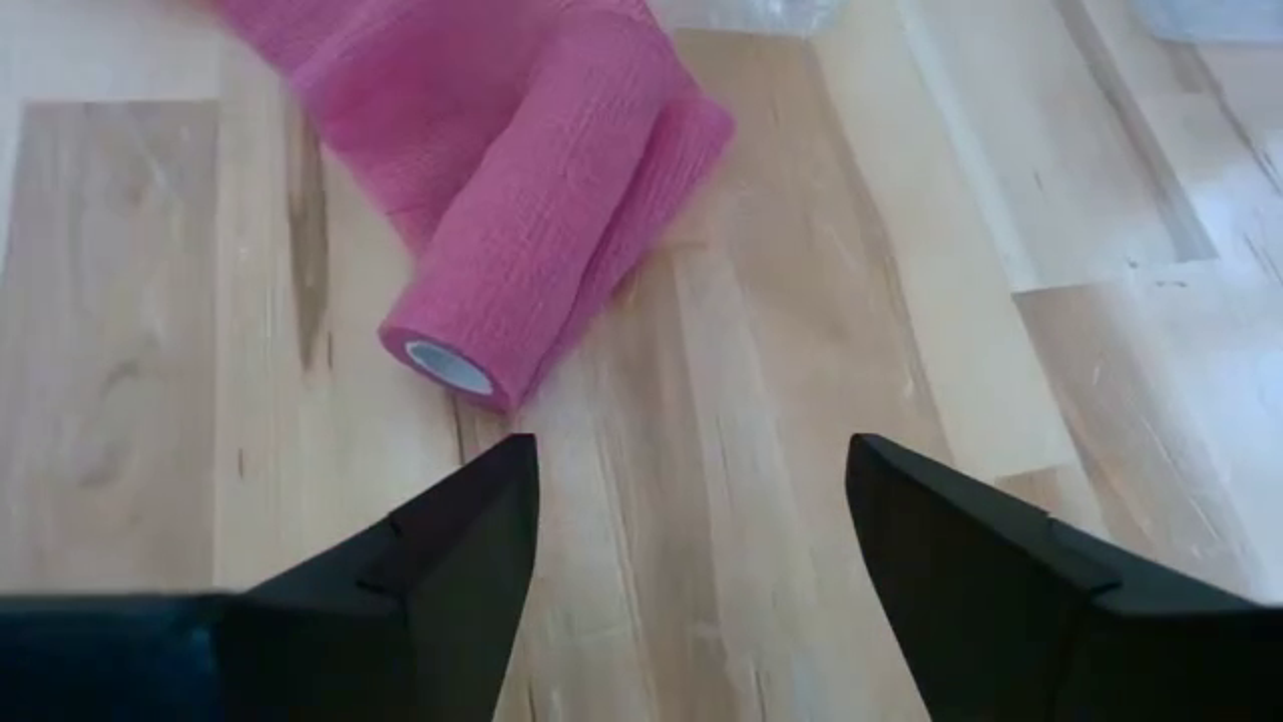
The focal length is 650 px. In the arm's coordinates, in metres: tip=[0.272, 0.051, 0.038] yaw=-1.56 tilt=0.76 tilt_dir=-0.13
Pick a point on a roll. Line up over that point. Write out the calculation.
Roll: at (518, 241)
Spot straight below the gripper: (657, 509)
Offset right in the image ~ -0.034 m
Offset up in the image ~ 0.047 m
Image right, in the arm's axes = (cos(yaw), sin(yaw)) = (cos(-1.56), sin(-1.56)) = (0.011, -1.000)
Image up, in the arm's axes = (-sin(yaw), cos(yaw)) = (1.000, 0.011)
Move = offset right * image right + offset up * image up = -0.034 * (0.011, -1.000) + 0.047 * (1.000, 0.011) = (0.047, 0.035) m
New position = tip + move = (0.272, 0.051) + (0.047, 0.035) = (0.319, 0.086) m
Length of the move = sqrt(0.047**2 + 0.035**2) = 0.059 m
Already lined up (within 0.02 m)? 0.059 >= 0.02, so no
